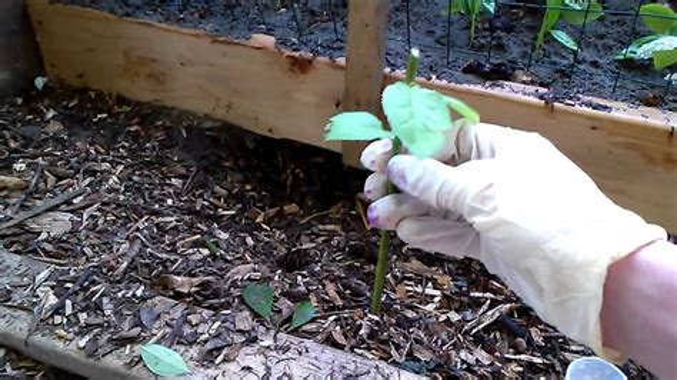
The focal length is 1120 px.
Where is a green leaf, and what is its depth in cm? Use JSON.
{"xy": [417, 117], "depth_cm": 63.3}
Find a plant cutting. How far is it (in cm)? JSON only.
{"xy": [404, 132], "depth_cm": 62.4}
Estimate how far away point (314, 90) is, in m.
0.974
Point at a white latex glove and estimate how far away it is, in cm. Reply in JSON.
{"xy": [513, 219], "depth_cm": 64.7}
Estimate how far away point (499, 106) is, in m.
0.908
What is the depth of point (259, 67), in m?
0.993
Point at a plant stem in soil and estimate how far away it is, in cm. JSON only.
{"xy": [393, 189], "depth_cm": 72.6}
